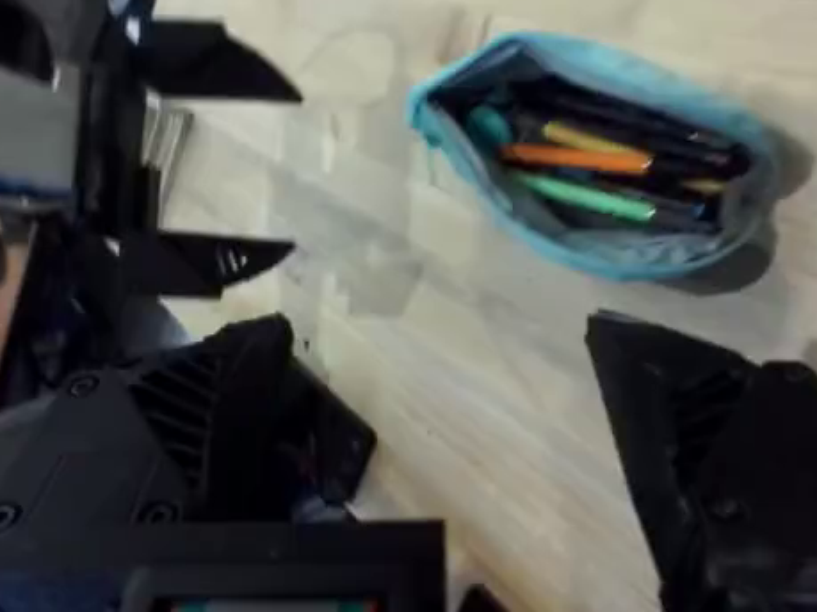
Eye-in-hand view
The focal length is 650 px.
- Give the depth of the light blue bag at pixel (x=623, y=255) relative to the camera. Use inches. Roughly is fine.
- 13 in
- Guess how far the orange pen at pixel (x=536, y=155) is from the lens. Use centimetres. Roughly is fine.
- 39 cm
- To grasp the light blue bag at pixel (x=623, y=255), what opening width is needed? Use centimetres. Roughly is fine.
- 10 cm
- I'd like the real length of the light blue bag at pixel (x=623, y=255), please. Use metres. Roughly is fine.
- 0.19 m
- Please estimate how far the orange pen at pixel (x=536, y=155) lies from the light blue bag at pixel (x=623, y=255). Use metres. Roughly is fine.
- 0.10 m
